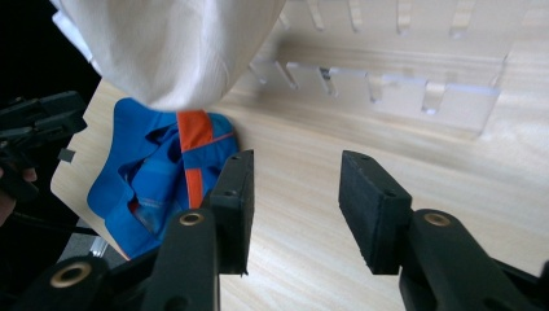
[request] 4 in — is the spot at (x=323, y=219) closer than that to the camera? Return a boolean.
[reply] false
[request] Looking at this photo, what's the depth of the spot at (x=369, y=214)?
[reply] 7.6 cm
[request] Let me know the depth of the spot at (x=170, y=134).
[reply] 32.6 cm
